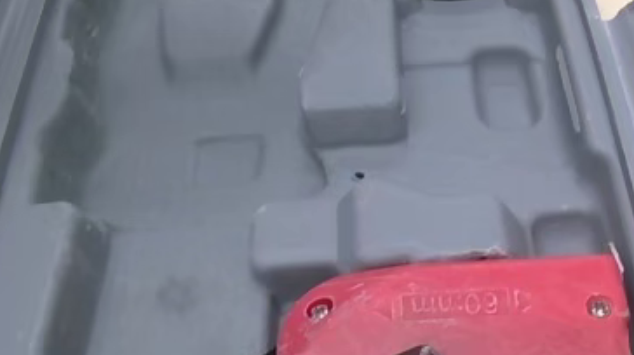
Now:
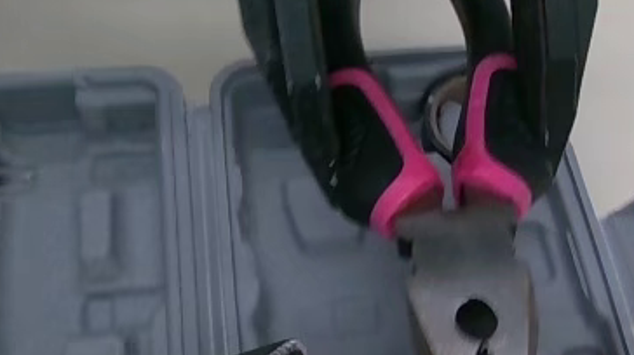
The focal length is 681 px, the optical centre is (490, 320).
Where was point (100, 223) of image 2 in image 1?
out of view
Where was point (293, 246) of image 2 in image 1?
[157, 69]
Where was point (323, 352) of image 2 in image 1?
[161, 199]
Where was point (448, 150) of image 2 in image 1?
out of view
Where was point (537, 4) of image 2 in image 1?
out of view
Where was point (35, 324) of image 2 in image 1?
out of view
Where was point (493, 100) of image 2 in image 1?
out of view
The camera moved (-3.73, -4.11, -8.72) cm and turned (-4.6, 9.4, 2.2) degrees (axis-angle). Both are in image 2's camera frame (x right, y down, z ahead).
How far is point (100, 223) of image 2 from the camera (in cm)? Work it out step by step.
In image 1: out of view, so can't triangulate
Depth by eye: about 21.3 cm
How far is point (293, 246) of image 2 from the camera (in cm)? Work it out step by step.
In image 1: (157, 69)
Lens distortion: small
With the camera's turn undone = (157, 69) rotated by (4.6, -9.4, -2.2) degrees = (-23, -9)
Shift in x = -23 - 293 = -316 px
Pixels from centre = -23 - 490 = -513 px
Depth = (focal length * move right - pixels from centre * move ahead) / shift = (681 * (-3.73) - (-513) * (-8.72)) / (-316) = (-2540.13 - 4473.36) / (-316) = -7013.49 / (-316) = 22.2 cm
